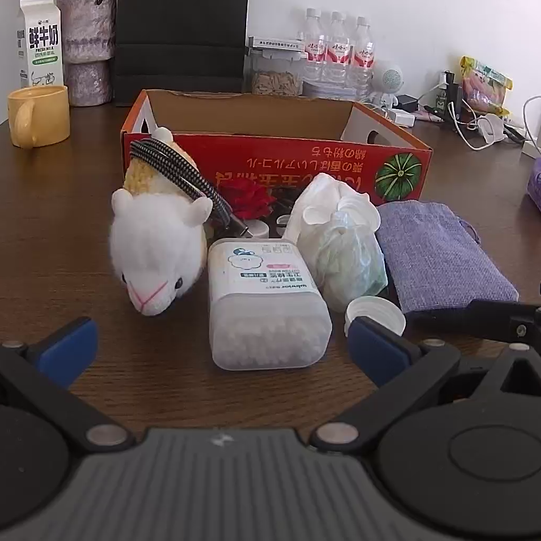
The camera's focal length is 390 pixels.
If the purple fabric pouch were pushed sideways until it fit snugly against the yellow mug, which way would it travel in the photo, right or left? Left.
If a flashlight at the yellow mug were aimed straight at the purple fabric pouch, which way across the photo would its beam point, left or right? Right.
